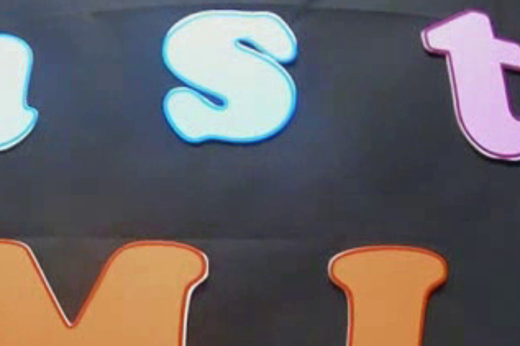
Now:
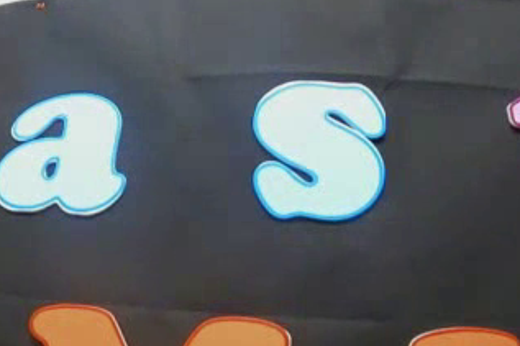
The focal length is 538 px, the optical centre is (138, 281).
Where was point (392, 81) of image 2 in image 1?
[303, 9]
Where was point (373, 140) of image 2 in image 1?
[284, 64]
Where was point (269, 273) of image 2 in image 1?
[184, 197]
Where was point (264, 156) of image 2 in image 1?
[174, 83]
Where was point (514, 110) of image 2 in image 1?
[428, 36]
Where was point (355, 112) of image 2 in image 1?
[265, 38]
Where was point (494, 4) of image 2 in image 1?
out of view
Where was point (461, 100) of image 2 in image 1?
[374, 27]
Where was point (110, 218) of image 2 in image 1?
[23, 152]
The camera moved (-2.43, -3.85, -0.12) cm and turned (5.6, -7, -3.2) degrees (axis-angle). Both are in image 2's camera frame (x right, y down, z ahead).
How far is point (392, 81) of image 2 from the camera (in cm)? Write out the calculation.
In image 1: (303, 9)
Lens distortion: too large to triangulate
Depth by eye ~ 69.6 cm
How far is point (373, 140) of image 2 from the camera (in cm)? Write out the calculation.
In image 1: (284, 64)
Lens distortion: too large to triangulate
Depth by eye ~ 69.0 cm
